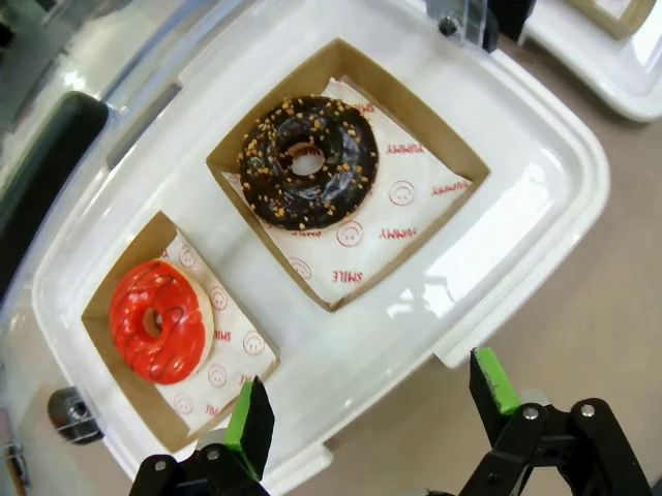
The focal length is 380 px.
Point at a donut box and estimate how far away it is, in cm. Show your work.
Location: (318, 258)
Edges: (267, 94), (416, 249)
Apparent size = √((416 - 267)² + (249 - 94)²) = 215 px
Real size ≈ 14.6 cm
Depth = focal length × real size / apparent size = 380 × 14.6 / 215 = 25.8 cm
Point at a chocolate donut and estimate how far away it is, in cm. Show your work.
Location: (295, 202)
Edges: (240, 172), (377, 153)
Apparent size = √((377 - 240)² + (172 - 153)²) = 138 px
Real size ≈ 8.9 cm
Depth = focal length × real size / apparent size = 380 × 8.9 / 138 = 24.5 cm
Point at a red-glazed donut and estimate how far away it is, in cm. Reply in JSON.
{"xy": [155, 291], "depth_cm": 24.7}
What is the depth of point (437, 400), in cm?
23.9
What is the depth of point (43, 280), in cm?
30.6
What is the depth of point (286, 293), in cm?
25.9
